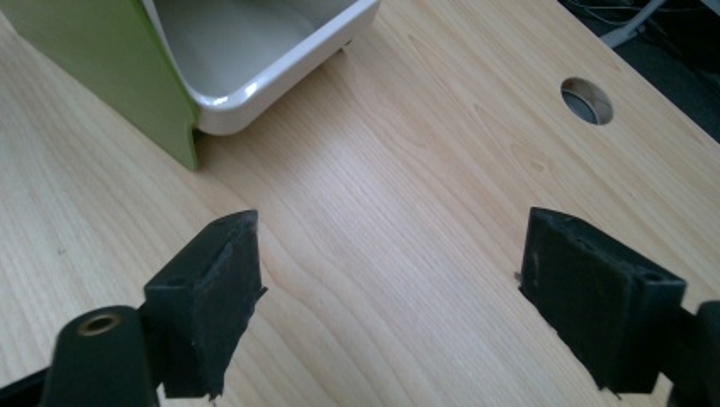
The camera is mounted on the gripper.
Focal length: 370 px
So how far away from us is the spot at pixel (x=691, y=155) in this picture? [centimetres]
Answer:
30.8 cm
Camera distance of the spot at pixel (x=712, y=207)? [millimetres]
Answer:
286 mm
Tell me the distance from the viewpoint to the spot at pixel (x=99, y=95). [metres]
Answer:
0.197 m
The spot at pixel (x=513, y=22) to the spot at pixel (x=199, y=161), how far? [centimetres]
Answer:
28.9 cm
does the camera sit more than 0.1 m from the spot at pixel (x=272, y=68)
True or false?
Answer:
true
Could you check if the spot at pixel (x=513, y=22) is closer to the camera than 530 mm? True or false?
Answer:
true
